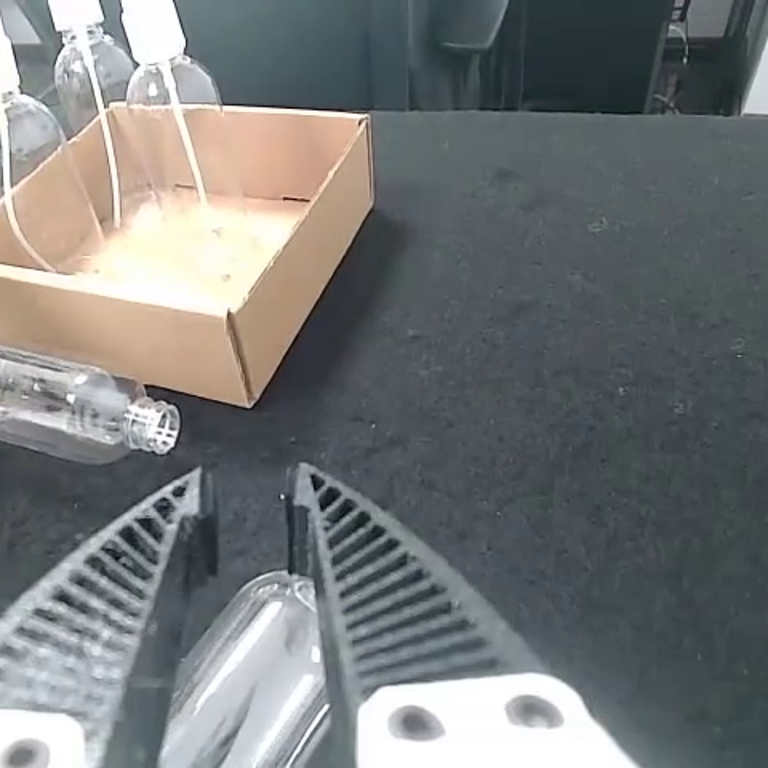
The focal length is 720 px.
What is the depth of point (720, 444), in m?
0.24
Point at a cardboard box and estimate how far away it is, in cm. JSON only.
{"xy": [213, 340], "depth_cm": 25.5}
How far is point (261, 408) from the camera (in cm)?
27.8
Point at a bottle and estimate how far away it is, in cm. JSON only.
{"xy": [71, 412], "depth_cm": 26.0}
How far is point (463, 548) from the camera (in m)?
0.23
